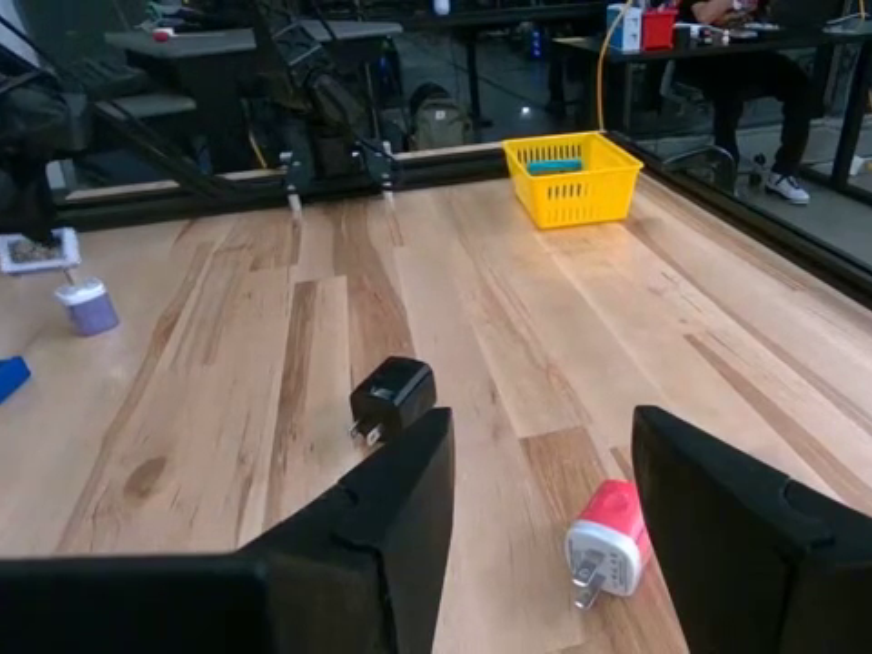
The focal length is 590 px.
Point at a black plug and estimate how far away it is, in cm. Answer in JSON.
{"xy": [391, 398], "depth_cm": 30.9}
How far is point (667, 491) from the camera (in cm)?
8.9
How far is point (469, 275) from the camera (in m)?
0.518
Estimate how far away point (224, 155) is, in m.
1.169
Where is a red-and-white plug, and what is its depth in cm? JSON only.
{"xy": [605, 544], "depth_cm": 22.1}
